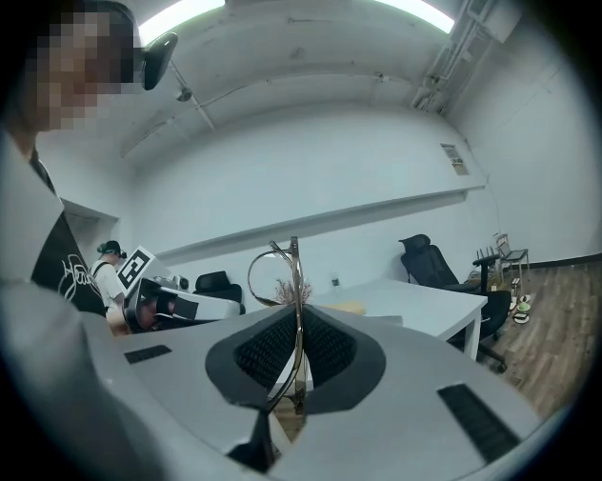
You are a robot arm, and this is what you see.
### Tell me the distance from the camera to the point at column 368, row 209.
~1.41 meters

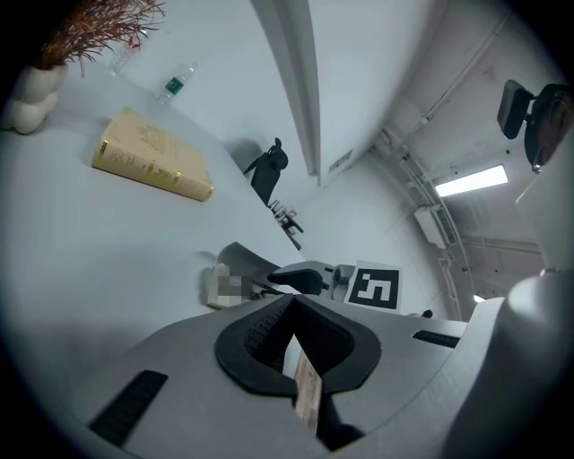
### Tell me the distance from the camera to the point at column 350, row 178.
~2.90 meters

